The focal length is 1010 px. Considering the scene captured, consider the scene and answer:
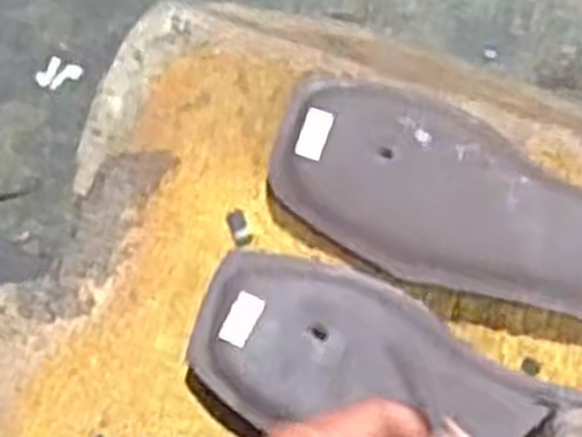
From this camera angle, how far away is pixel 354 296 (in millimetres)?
487

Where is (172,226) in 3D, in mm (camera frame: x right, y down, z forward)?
(-61, 4, 525)

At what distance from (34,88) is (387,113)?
0.890 feet

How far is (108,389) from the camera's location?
0.498 metres

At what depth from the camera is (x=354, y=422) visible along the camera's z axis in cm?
41.8

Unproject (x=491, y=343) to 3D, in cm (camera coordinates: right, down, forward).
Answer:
(10.2, 6.3, 51.1)

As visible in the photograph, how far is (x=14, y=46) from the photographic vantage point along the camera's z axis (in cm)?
68.0

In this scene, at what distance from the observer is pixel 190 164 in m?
0.531

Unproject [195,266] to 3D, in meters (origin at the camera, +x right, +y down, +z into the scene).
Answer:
(-0.049, 0.025, 0.523)

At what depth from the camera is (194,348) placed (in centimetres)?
49.1

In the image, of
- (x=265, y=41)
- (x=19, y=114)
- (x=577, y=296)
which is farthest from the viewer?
(x=19, y=114)

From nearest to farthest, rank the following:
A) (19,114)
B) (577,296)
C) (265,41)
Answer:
(577,296) → (265,41) → (19,114)

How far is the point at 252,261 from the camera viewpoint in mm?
496

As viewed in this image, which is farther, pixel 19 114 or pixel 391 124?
pixel 19 114

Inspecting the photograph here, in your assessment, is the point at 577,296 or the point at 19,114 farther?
the point at 19,114

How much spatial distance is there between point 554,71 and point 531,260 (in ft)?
0.657

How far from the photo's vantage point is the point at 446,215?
20.04 inches

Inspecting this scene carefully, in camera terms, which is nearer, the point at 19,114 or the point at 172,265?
the point at 172,265

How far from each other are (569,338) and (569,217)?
60 mm

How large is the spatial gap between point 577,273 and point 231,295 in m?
0.169

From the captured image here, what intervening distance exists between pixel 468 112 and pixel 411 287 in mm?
93

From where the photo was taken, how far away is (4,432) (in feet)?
1.576

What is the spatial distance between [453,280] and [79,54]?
0.313 m
